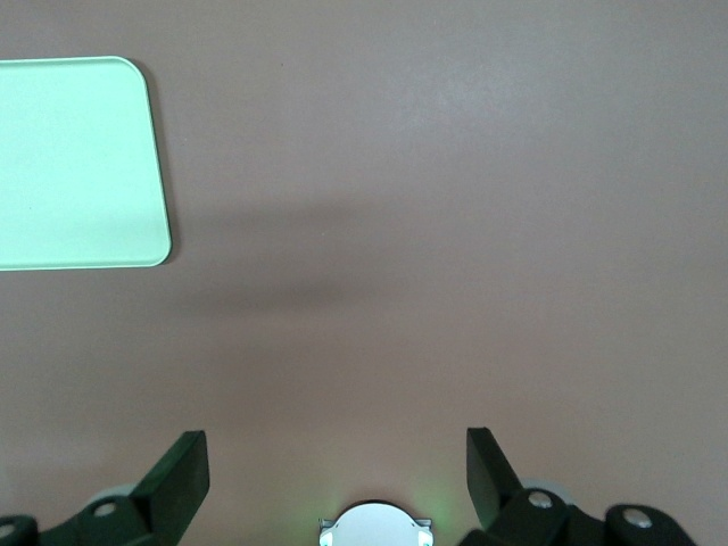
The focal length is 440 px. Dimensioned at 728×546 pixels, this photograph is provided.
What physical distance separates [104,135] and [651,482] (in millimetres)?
943

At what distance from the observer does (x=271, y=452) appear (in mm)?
697

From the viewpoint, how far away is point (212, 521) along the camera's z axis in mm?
744

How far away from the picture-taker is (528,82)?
0.529 m

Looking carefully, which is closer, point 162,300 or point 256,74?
point 256,74

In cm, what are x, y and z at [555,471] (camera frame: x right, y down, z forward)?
(29.6, 30.9, 68.6)

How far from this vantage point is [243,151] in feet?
1.858

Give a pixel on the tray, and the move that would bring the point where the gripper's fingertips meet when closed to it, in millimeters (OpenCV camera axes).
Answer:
(80, 159), offset (-367, -211, 411)

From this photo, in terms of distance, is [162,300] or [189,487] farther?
[162,300]

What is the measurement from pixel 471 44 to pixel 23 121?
22.60 inches

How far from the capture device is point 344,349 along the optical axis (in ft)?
2.102

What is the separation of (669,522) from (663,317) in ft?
2.031

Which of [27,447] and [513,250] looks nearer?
[513,250]

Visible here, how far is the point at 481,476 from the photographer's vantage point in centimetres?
12.9

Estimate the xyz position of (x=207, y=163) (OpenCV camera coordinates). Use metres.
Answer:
(-0.208, -0.146, 0.573)

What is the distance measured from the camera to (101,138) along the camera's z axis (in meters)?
0.566

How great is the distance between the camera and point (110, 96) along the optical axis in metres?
0.550

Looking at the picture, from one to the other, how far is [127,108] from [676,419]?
2.891 feet
